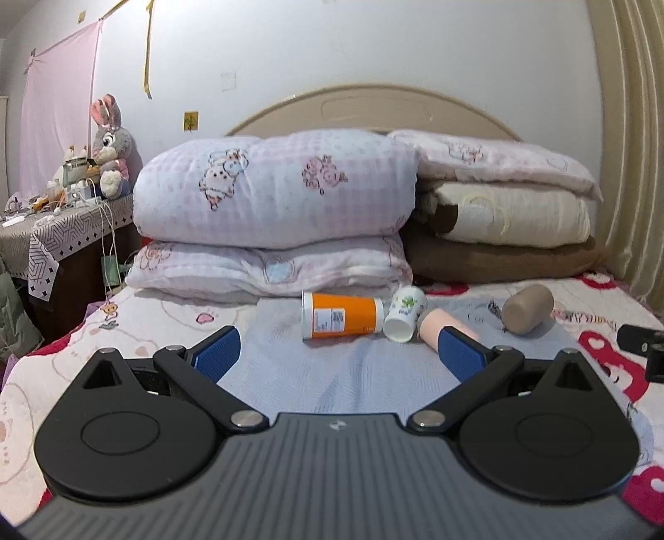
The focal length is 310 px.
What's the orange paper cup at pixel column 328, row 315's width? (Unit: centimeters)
6.7cm

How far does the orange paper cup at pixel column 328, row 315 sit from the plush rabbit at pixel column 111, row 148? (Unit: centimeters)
126.4cm

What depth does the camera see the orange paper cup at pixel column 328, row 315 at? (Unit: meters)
0.500m

